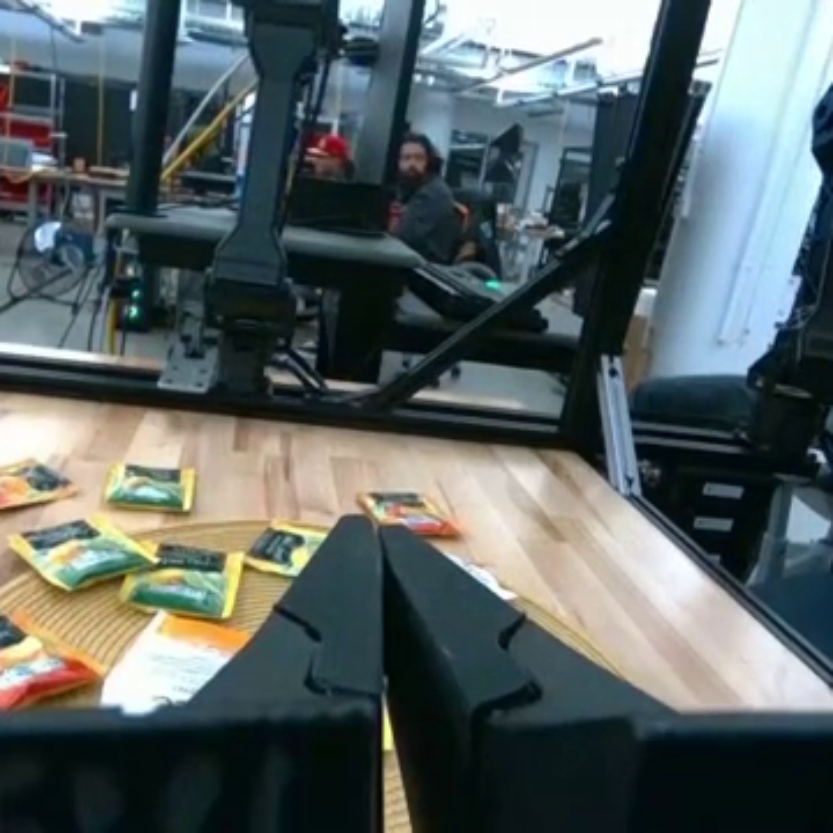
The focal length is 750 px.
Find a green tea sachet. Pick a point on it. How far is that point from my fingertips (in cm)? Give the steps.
Where the fingertips would meet: pixel (386, 555), depth ≈ 11.0 cm
Green tea sachet: pixel (188, 581), depth ≈ 44.2 cm
Ahead = object depth − fingertip depth = 44.2 − 11.0 = 33.2 cm
Right of the fingertips ≈ -8.5 cm
Down from the fingertips ≈ 7.4 cm
Straight-line distance = √(ahead² + right² + down²) = √(33.2² + (-8.5)² + 7.4²) = 35.1 cm
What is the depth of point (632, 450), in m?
0.71
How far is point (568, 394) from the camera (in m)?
0.80
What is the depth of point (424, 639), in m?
0.07
